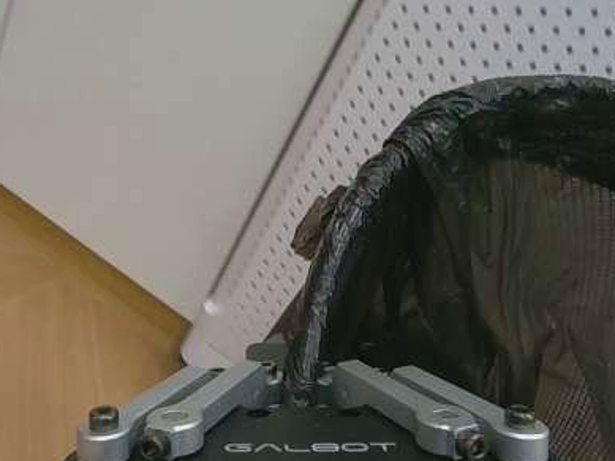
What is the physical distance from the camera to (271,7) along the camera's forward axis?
63.8cm

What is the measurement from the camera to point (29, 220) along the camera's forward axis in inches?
35.31

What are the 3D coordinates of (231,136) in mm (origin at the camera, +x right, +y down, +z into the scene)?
(-86, -107, 698)

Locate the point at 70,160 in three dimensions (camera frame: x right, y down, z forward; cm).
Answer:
(-30.8, -9.2, 78.3)

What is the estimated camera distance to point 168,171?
0.74m

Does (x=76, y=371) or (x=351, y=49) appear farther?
(x=76, y=371)

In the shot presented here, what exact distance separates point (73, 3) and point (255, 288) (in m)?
0.40

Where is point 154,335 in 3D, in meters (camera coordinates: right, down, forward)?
(-0.210, 0.143, 0.842)

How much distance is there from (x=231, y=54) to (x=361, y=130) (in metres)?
0.17

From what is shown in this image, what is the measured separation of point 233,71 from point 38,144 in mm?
304

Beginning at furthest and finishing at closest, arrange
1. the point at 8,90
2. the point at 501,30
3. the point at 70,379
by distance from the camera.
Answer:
the point at 8,90 > the point at 70,379 > the point at 501,30

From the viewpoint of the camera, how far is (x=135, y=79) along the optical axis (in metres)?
0.72

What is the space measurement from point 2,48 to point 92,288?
34.4 centimetres

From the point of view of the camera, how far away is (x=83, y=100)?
2.460 ft

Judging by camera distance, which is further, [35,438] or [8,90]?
[8,90]

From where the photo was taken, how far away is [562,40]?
21.02 inches

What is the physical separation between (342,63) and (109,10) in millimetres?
292

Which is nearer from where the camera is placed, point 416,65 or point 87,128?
point 416,65

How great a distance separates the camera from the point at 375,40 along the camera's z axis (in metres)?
0.59

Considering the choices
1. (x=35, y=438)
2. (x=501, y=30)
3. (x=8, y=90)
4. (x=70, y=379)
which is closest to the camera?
(x=501, y=30)

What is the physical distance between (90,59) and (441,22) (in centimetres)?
41.7

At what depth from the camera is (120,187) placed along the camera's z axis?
2.522 feet

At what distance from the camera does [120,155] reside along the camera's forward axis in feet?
2.47
